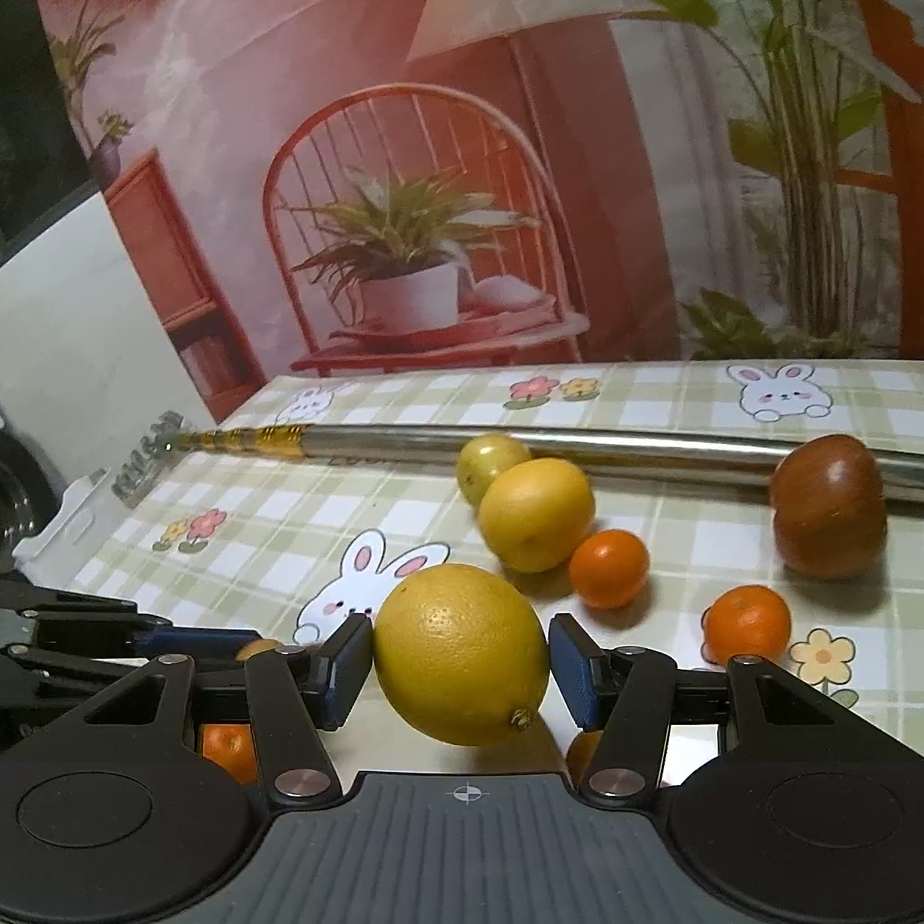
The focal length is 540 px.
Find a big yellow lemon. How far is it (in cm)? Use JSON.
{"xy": [461, 652], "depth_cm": 12.6}
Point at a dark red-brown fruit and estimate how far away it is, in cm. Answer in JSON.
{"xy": [828, 506], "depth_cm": 18.3}
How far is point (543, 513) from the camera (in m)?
0.250
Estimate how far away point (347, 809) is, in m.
0.053
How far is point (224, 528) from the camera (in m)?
0.412
